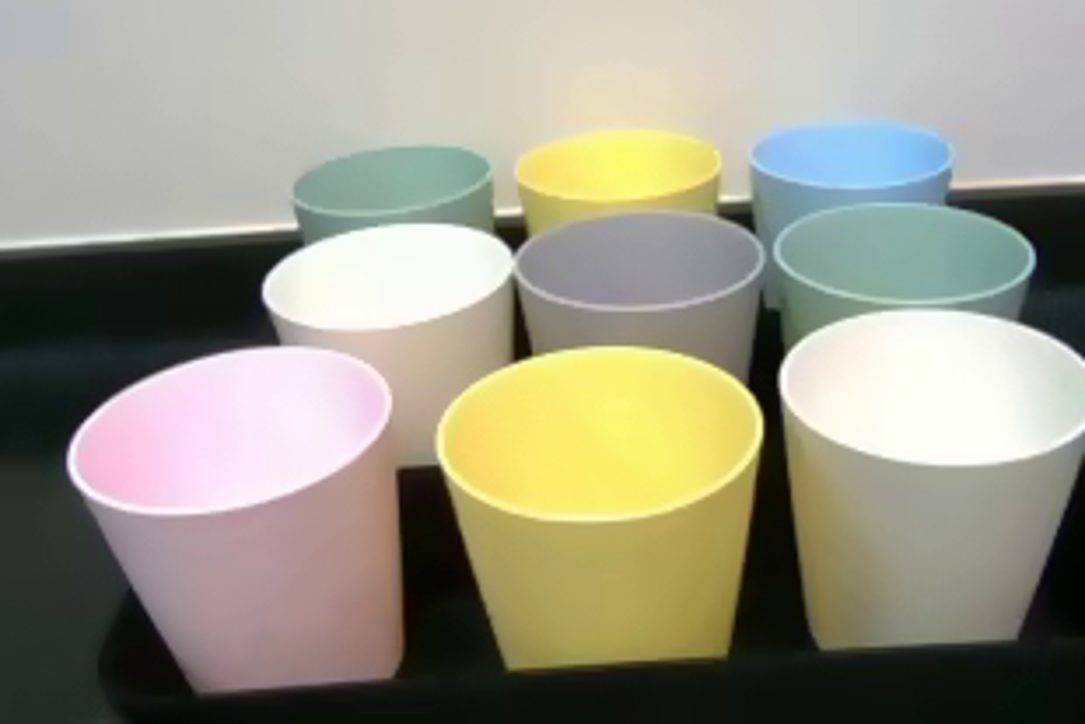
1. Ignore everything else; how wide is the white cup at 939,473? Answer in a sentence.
Width-wise, the white cup at 939,473 comes in at 6.5 cm.
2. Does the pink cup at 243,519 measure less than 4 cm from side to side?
No
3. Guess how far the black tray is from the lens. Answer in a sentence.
Measured from the camera, the black tray is 27.1 cm away.
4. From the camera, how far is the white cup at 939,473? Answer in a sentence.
In this image, the depth of the white cup at 939,473 is roughly 24.6 cm.
